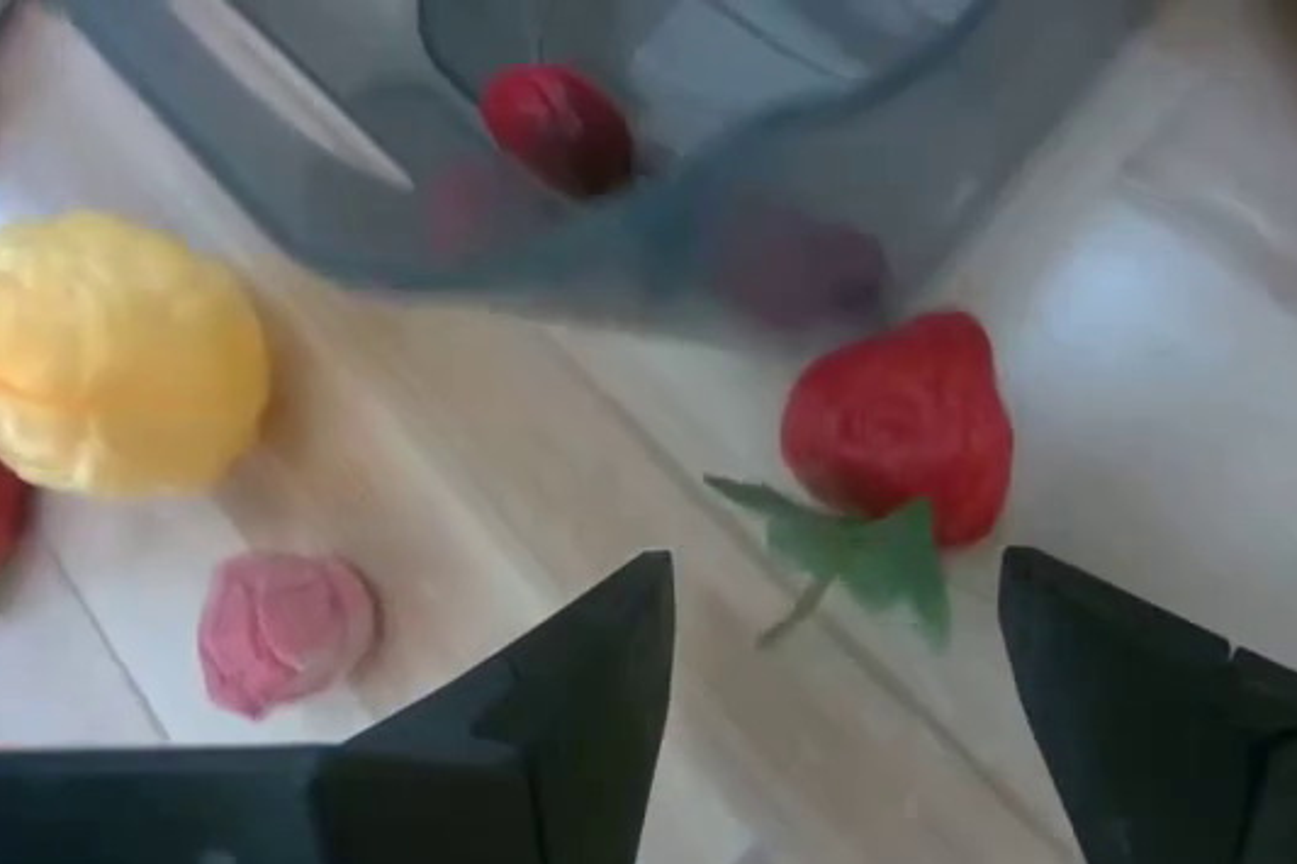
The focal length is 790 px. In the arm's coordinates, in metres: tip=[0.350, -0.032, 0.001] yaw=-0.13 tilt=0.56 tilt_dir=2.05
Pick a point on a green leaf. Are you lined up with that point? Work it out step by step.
Green leaf: at (894, 560)
Spot straight below the gripper: (860, 572)
Offset right in the picture: about 0.005 m
Offset up in the picture: about 0.003 m
Picture right, in the arm's axes = (cos(yaw), sin(yaw)) = (cos(-0.13), sin(-0.13)) = (0.992, -0.130)
Picture up, in the arm's axes = (-sin(yaw), cos(yaw)) = (0.130, 0.992)
Move = offset right * picture right + offset up * picture up = 0.005 * (0.992, -0.130) + 0.003 * (0.130, 0.992) = (0.005, 0.002) m
Goal = tip + move = (0.350, -0.032) + (0.005, 0.002) = (0.355, -0.030) m
Length of the move = sqrt(0.005^2 + 0.002^2) = 0.005 m
Lined up (within 0.02 m)? 0.005 < 0.02, so yes
